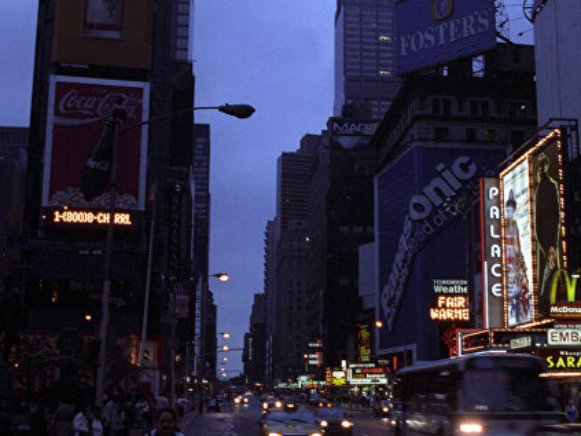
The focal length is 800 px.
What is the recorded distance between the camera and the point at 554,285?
42149mm

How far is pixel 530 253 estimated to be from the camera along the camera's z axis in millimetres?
47946

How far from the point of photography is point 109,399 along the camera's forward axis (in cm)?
2574

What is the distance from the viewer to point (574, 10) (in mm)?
57366

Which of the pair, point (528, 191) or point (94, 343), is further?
point (528, 191)

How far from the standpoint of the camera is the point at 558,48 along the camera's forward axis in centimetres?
6040

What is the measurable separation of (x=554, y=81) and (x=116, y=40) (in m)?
38.4

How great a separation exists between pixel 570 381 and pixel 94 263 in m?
48.9

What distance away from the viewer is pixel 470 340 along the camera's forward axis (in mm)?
57316

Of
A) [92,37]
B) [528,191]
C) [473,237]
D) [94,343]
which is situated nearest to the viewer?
[94,343]

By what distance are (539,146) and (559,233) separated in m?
6.04

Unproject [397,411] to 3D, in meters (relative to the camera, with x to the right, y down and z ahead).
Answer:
(4.06, 7.34, 29.92)

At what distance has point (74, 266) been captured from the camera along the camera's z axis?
77.0 m

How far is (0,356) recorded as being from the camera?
25.0 metres

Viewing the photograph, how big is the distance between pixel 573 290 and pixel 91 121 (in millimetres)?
46801

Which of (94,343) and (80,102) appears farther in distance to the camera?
(80,102)

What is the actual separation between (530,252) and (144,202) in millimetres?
37755

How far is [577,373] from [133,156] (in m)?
46.9

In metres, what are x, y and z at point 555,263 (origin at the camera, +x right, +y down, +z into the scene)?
(14.92, 2.55, 44.10)

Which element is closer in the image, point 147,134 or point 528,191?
point 528,191

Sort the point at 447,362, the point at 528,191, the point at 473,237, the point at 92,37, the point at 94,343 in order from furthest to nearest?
the point at 92,37 > the point at 473,237 > the point at 528,191 > the point at 447,362 > the point at 94,343

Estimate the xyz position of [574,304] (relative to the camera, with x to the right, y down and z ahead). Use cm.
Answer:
(1426, 434, 3918)

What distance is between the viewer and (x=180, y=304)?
5152 centimetres
